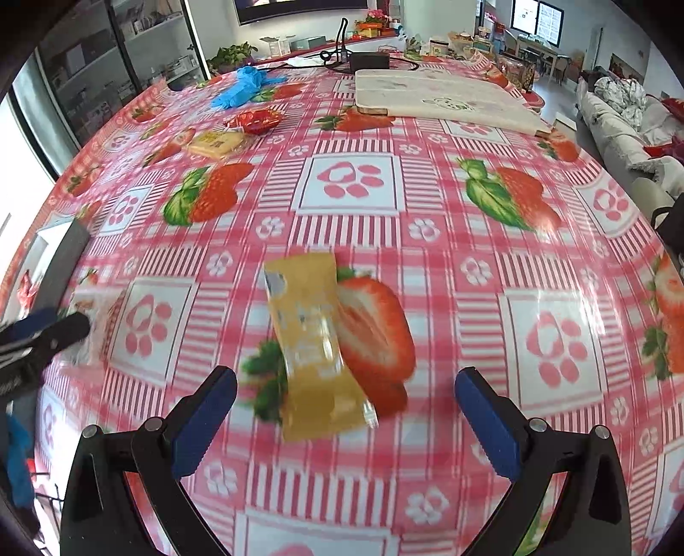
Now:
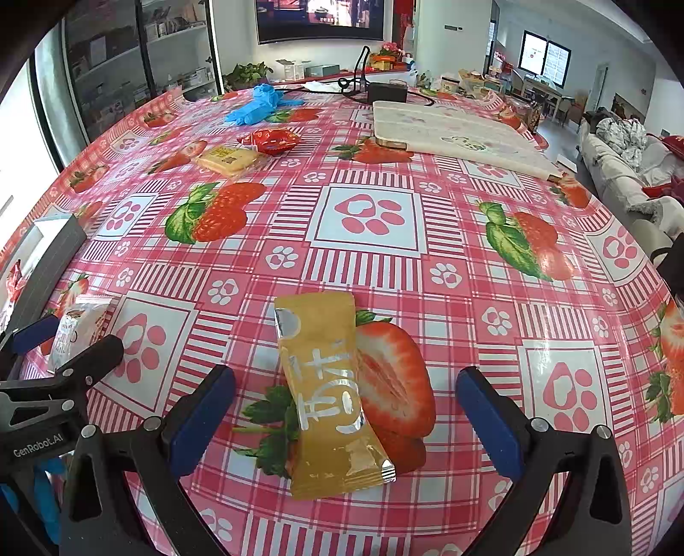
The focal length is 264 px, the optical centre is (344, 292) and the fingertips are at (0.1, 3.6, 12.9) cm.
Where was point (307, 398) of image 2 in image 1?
[292, 348]
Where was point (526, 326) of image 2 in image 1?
[508, 276]
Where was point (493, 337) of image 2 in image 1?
[473, 286]
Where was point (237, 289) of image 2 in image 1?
[231, 260]
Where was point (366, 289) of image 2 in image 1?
[347, 248]
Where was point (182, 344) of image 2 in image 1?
[186, 315]
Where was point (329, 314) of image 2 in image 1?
[313, 273]
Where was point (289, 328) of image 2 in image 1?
[277, 289]
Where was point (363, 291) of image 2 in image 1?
[344, 250]
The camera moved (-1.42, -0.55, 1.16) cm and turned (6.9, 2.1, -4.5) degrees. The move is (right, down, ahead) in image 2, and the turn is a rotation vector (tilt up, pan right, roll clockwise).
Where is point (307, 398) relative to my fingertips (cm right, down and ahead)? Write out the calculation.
Same point in image 1: (292, 348)
Lens distortion: small
Without the rotation = (292, 348) rotated by (-6.9, -2.1, 4.5) degrees = (274, 378)
Shift in x = 274 - 307 = -33 px
Pixels from centre = 274 - 344 = -70 px
Depth = (focal length * move right - pixels from centre * move ahead) / shift = (264 * (-1.42) - (-70) * 1.16) / (-33) = (-374.88 - (-81.2)) / (-33) = -293.68 / (-33) = 8.9 cm
Right of the camera ≈ -1.3 cm
Down from the camera ≈ 3.8 cm
From the fingertips = (right, down, depth) - fingertips = (-1.3, 3.8, 8.9) - (0.1, 3.6, 12.9) = (-1.4, 0.2, -4.0) cm
Would the fingertips close on that exact spot? maybe
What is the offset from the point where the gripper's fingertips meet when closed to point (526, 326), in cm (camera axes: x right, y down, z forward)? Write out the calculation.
Same point in image 1: (508, 276)
Lens distortion: too large to triangulate
Depth by eye ≈ 12.3 cm
Right of the camera ≈ 10.3 cm
Down from the camera ≈ 2.0 cm
From the fingertips = (right, down, depth) - fingertips = (10.3, 2.0, 12.3) - (0.1, 3.6, 12.9) = (10.2, -1.6, -0.6) cm
Would the fingertips close on that exact spot? no
